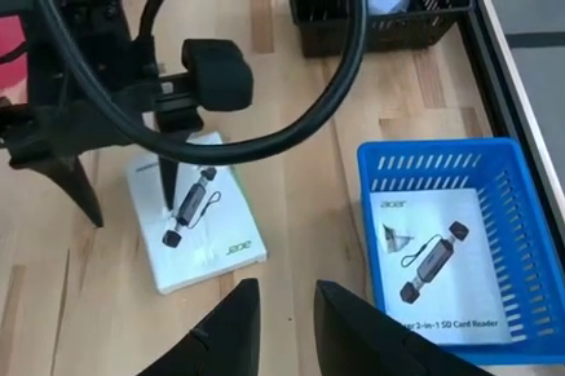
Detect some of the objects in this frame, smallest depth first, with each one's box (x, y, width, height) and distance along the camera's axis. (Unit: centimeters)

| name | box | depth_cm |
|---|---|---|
| white acer box | [371, 189, 141, 156] | 30.0 |
| white acer box | [127, 154, 141, 141] | 32.0 |

